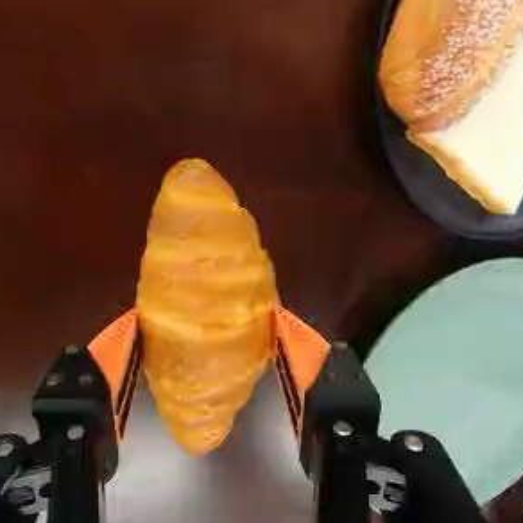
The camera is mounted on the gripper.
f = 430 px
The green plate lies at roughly 39 cm from the camera.
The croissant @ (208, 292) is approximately 6 cm in width.
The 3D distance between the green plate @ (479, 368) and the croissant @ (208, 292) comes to 34 cm.
